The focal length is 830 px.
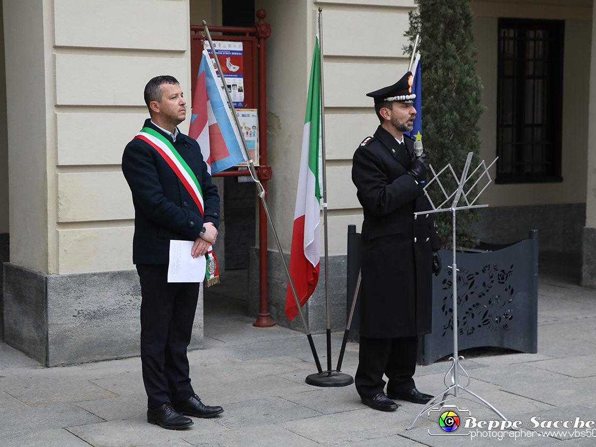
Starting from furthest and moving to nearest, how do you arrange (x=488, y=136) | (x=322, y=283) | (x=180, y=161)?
(x=488, y=136), (x=322, y=283), (x=180, y=161)

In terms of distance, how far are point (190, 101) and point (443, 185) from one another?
2152mm

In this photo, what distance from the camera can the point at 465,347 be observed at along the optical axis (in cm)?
631

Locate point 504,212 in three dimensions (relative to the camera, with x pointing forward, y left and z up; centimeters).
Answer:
(1217, -302, 16)

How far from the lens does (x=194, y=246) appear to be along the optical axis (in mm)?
4816

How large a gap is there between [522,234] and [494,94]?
2098 mm

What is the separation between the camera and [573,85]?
1267 cm

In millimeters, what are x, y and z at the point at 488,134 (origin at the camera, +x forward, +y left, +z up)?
(12132, -2782, 1290)

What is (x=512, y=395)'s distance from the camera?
5414mm

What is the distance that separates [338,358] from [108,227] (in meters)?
2.05

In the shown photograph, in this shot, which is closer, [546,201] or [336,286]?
[336,286]

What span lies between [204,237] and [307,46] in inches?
117

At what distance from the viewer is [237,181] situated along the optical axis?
10.6 m

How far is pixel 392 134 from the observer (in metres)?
5.11

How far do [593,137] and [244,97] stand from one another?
4493 millimetres

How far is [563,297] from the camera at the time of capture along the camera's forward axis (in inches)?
362

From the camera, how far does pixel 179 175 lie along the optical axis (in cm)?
480

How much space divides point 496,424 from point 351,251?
7.21ft

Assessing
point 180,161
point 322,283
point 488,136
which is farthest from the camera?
point 488,136

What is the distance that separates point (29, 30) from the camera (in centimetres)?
636

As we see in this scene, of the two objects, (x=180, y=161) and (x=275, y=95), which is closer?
(x=180, y=161)

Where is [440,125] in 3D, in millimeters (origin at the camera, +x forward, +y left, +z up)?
(6423, -1101, 754)

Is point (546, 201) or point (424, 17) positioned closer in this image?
point (424, 17)
